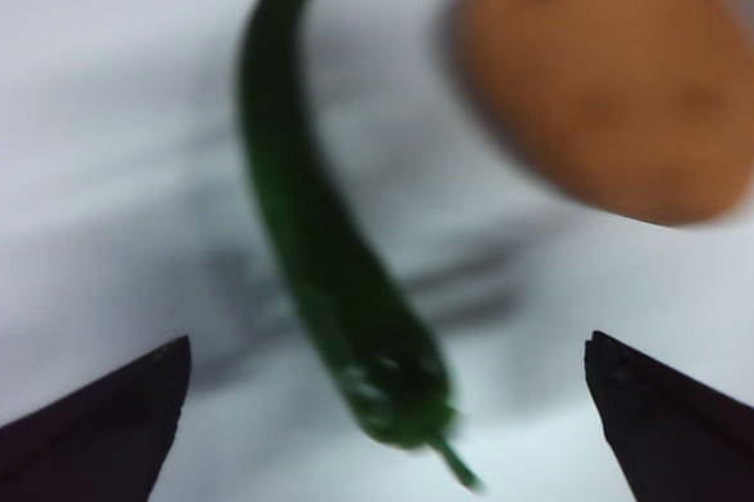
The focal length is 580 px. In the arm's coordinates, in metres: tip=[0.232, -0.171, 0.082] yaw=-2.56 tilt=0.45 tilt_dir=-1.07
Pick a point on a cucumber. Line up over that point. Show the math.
Cucumber: at (337, 267)
Spot straight below the gripper: (387, 345)
Error right in the image ~ -0.013 m
Error up in the image ~ 0.020 m
Image right, in the arm's axes = (cos(yaw), sin(yaw)) = (cos(-2.56), sin(-2.56)) = (-0.836, -0.549)
Image up, in the arm's axes = (-sin(yaw), cos(yaw)) = (0.549, -0.836)
Move = error right * image right + error up * image up = -0.013 * (-0.836, -0.549) + 0.020 * (0.549, -0.836) = (0.022, -0.010) m
Goal = tip + move = (0.232, -0.171) + (0.022, -0.010) = (0.254, -0.181) m
Distance to move = sqrt(0.022**2 + (-0.010)**2) = 0.024 m
Lined up before the move (within 0.02 m)? 0.024 >= 0.02, so no
